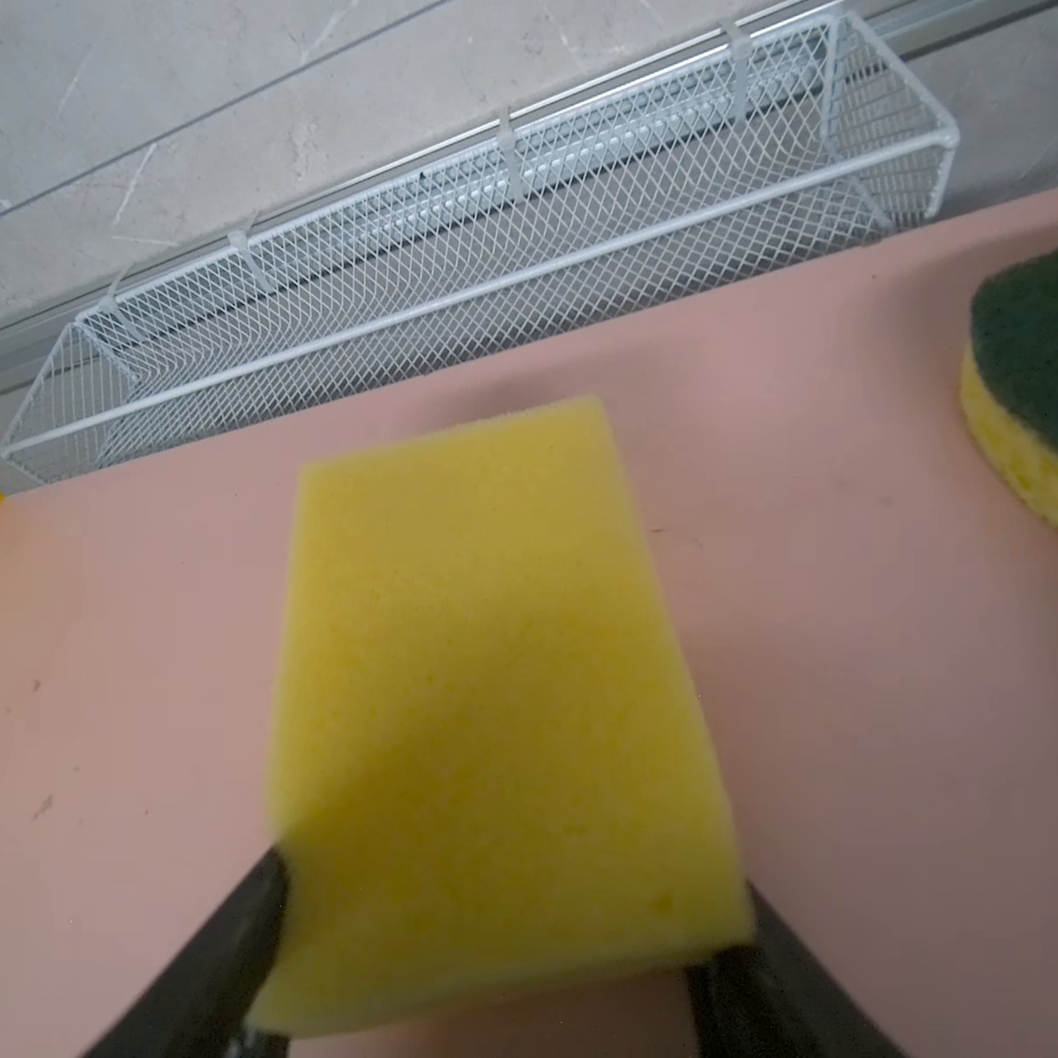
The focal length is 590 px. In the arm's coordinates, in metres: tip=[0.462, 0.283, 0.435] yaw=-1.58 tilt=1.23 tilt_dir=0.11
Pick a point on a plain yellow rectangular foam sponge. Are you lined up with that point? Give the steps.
Plain yellow rectangular foam sponge: pixel (501, 813)
Where the gripper would land if lowered straight down: (506, 867)
Offset right in the picture ≈ 0.006 m
Offset up in the picture ≈ 0.001 m
Picture right, in the arm's axes = (cos(yaw), sin(yaw)) = (cos(-1.58), sin(-1.58)) = (-0.009, -1.000)
Picture up, in the arm's axes = (-sin(yaw), cos(yaw)) = (1.000, -0.009)
Move = offset right × picture right + offset up × picture up = 0.006 × (-0.009, -1.000) + 0.001 × (1.000, -0.009) = (0.001, -0.006) m
Target = tip + move = (0.462, 0.283) + (0.001, -0.006) = (0.463, 0.277) m
Distance to move = √(0.001² + (-0.006)²) = 0.006 m
Lined up (within 0.02 m)? 0.006 < 0.02, so yes
